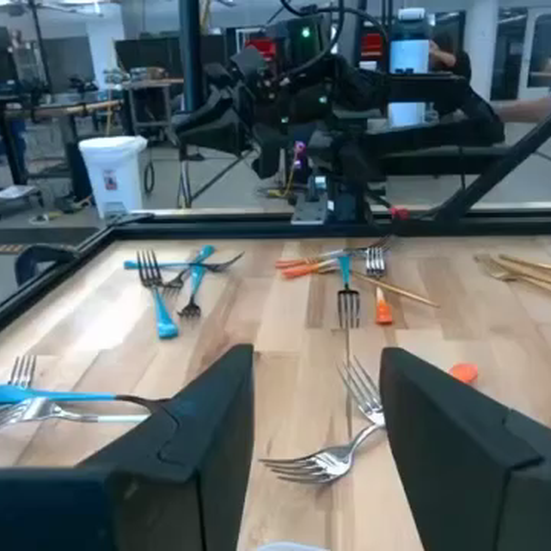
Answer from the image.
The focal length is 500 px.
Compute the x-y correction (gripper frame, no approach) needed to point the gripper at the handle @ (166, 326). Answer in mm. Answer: 119mm left and 158mm down
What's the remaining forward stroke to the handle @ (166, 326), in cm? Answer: approx. 35.4cm
